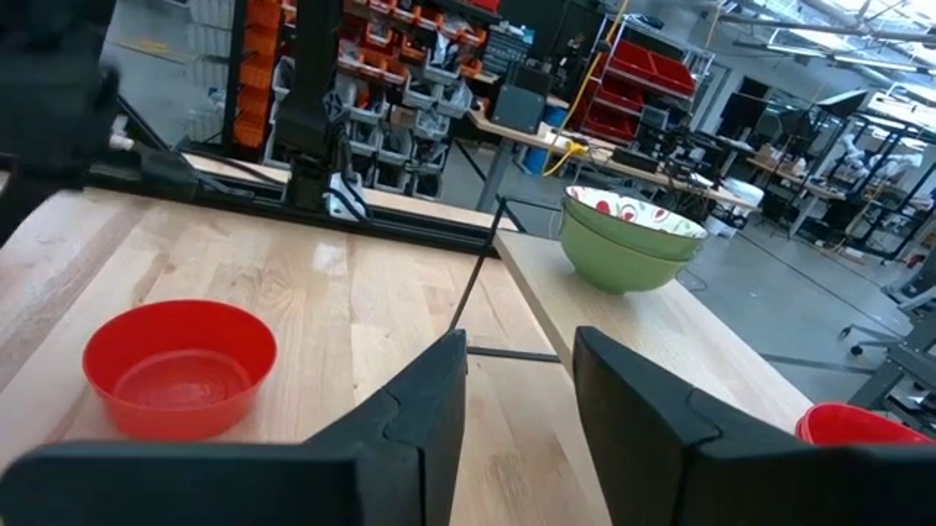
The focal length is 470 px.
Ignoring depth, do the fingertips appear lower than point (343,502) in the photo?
No.
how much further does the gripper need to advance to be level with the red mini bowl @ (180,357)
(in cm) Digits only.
23.3
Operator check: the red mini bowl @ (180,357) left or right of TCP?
left
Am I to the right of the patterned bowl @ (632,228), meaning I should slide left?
No.
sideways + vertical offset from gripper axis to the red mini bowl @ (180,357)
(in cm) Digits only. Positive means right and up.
-24.7, -14.8
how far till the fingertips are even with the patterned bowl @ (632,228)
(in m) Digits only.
0.221
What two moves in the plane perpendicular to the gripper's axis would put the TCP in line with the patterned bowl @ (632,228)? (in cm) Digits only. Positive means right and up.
10.2, -3.6
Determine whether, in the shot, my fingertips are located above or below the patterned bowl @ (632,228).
Below.
